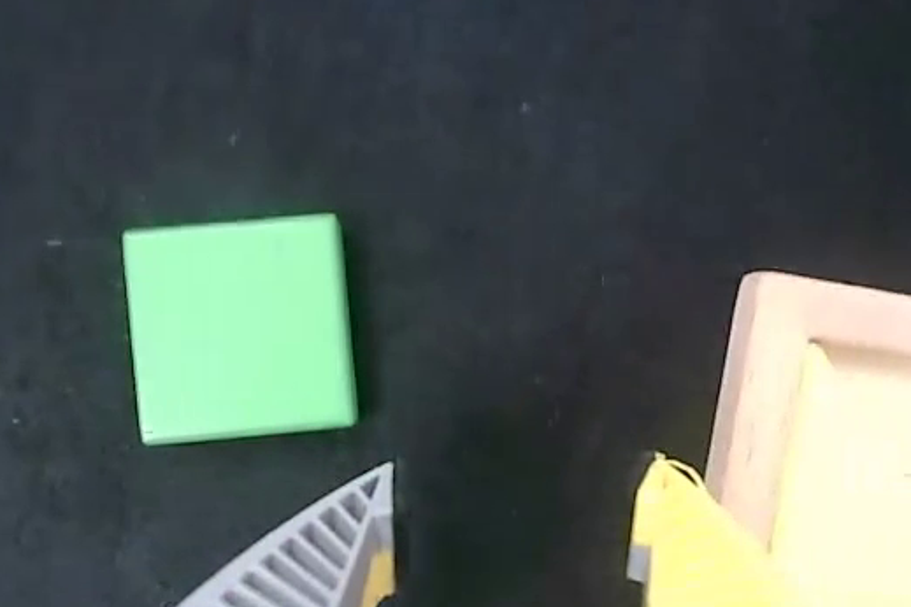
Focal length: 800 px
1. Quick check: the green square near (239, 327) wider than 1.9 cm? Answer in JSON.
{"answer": true}
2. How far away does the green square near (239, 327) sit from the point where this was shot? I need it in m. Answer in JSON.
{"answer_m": 0.131}
